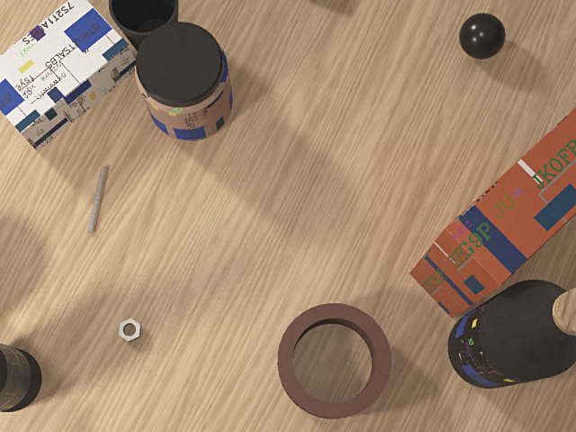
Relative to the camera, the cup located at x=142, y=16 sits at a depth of 97.5 cm.
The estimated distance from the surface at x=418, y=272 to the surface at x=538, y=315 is 22.8 cm.
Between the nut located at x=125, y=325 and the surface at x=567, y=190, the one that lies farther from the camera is the nut located at x=125, y=325.
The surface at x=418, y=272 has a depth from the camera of 89.3 cm.
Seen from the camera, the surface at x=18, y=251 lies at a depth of 93.5 cm.
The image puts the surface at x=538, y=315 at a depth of 67.2 cm.
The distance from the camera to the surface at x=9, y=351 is 82.8 cm.
